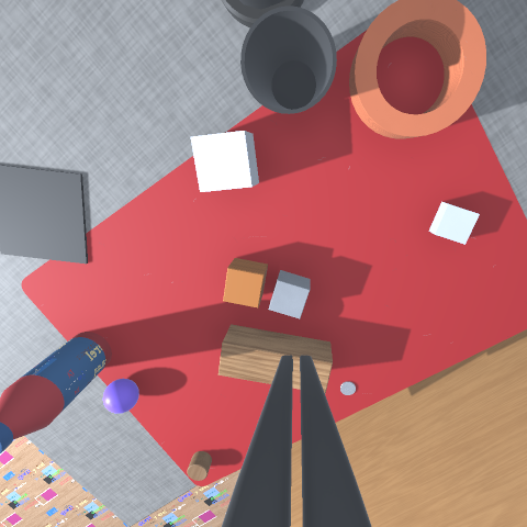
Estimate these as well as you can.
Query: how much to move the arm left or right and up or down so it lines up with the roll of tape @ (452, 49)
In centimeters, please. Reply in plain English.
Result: 14.2 centimeters to the right and 17.6 centimeters up should do it.
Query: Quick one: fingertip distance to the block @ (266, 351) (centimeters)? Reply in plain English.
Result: Close to 25.8 centimeters.
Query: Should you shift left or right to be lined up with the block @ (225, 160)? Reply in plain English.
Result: Left, I think.
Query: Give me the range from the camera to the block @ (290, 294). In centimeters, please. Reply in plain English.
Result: About 39.7 centimeters from the camera.
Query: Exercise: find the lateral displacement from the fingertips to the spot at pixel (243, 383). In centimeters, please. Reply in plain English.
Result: Something like 7.0 centimeters to the left.
